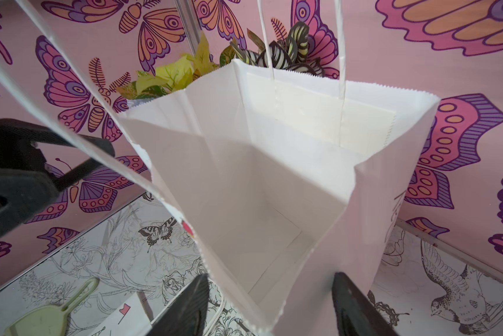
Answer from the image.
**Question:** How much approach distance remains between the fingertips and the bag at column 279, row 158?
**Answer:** 0.17 metres

